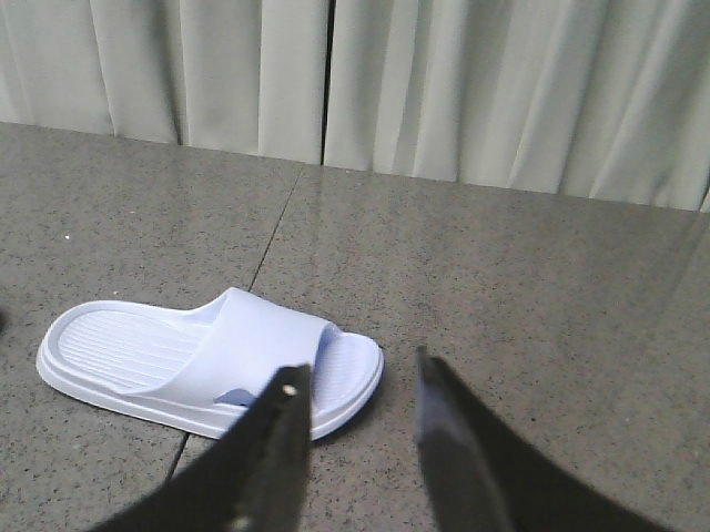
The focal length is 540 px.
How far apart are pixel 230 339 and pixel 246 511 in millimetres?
310

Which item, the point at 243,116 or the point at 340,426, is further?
the point at 243,116

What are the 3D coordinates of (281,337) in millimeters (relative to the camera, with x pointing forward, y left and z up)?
(379, 49, -59)

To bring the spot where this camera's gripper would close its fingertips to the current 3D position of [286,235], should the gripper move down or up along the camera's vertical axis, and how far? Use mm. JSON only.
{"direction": "up", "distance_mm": 51}

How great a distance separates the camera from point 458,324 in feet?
1.609

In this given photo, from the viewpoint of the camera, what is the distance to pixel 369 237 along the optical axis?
1.984ft

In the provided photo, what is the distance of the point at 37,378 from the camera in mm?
393

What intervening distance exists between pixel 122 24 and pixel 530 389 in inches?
24.34

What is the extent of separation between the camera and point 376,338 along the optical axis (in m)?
0.462

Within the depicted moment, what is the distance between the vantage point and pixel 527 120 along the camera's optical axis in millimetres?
701

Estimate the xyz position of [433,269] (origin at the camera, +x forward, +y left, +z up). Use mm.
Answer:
(561, -84, -17)

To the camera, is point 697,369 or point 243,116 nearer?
point 697,369

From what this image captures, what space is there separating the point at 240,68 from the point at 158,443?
506 mm

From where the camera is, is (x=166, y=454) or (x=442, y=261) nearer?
(x=166, y=454)

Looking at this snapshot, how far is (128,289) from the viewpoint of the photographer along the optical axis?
48.7cm

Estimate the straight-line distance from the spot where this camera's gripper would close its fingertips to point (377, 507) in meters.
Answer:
0.247

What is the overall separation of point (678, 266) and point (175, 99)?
654mm

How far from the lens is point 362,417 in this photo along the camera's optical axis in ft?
1.277

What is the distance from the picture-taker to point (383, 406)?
0.400 metres

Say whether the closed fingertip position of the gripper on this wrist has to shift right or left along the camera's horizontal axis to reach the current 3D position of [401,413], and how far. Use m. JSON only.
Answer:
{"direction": "right", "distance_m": 0.033}

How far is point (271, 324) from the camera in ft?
1.259

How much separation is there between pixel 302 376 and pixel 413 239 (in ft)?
1.677

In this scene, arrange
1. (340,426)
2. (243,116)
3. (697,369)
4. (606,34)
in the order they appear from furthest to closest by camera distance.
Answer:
(243,116) > (606,34) > (697,369) > (340,426)

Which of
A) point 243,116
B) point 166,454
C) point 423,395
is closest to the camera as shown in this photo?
point 423,395

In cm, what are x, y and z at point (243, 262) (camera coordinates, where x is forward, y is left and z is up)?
(54.1, 10.7, -0.9)

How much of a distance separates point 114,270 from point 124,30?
1.112 feet

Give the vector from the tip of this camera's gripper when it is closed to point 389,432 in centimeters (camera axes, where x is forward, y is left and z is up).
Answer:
(26.3, -2.4, -9.3)
